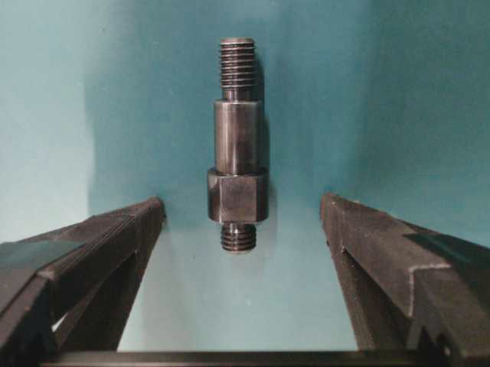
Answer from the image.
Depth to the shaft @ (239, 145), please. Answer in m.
0.150 m
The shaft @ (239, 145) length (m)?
0.066 m
